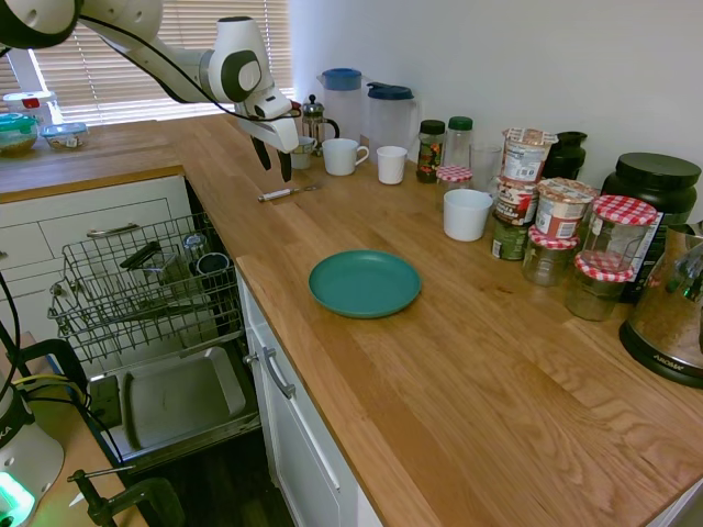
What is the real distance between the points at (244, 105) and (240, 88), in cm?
11.0
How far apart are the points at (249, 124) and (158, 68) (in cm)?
23.9
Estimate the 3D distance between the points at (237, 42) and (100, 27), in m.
0.264
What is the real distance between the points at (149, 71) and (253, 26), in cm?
20.3
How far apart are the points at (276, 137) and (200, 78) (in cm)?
19.0
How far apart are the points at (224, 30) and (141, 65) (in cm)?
15.9
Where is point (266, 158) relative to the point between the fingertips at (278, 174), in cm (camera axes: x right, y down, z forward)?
-3.0, -3.8, 0.4
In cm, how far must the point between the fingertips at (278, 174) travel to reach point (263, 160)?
4.9
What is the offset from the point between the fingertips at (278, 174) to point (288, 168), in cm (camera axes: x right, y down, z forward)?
3.2, -0.1, -5.5
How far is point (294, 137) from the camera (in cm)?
88.4
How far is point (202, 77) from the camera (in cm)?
74.2
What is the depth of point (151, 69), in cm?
72.8
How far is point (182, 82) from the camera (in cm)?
76.3
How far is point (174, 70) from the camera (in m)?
0.759
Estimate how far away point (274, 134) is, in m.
0.888
